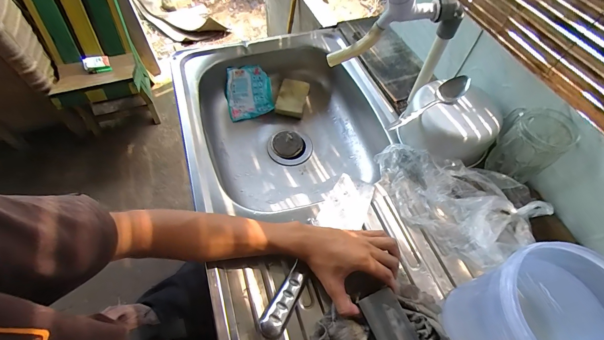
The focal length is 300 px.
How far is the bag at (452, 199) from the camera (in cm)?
49.4
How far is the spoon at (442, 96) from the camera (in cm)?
51.0
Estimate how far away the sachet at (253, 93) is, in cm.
73.9
